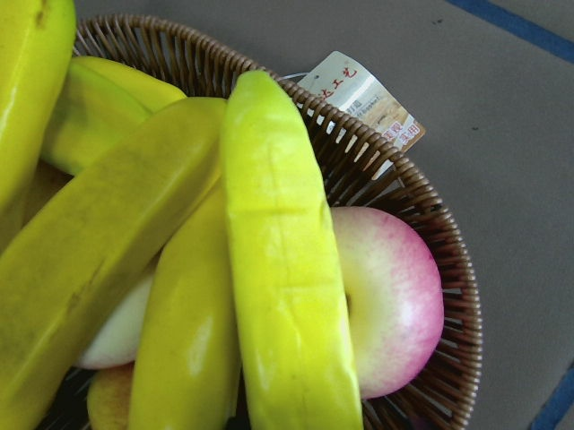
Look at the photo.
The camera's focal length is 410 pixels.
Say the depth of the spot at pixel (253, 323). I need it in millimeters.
Close to 112 mm.
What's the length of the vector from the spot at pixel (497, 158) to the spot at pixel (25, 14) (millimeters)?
Around 230 mm.
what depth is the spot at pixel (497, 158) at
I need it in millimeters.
That's 221 mm.
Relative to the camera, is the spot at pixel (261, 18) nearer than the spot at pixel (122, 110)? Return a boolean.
false
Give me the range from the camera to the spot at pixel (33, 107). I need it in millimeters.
171 mm from the camera.
